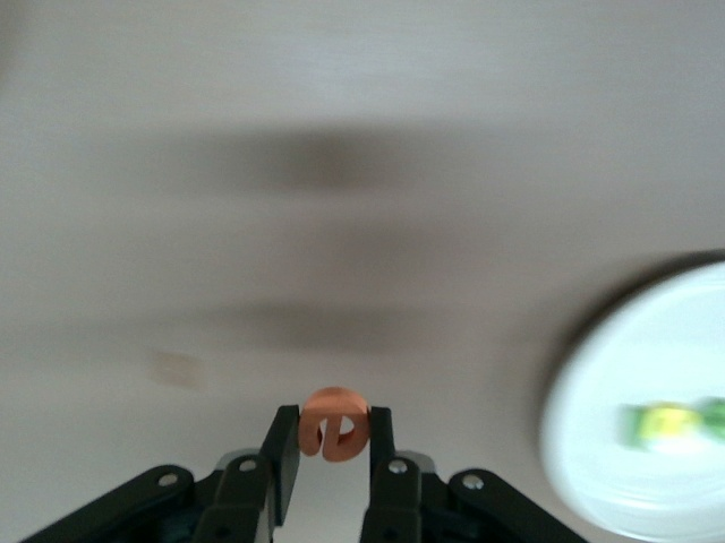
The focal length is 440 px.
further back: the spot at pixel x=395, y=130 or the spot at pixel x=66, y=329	The spot at pixel x=66, y=329
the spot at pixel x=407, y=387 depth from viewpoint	0.274 m
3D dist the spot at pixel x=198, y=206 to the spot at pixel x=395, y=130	0.111 m
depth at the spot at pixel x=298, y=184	0.230 m
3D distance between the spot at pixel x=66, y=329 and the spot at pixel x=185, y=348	0.071 m
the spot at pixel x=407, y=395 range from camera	0.276 m
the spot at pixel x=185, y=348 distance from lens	0.265 m
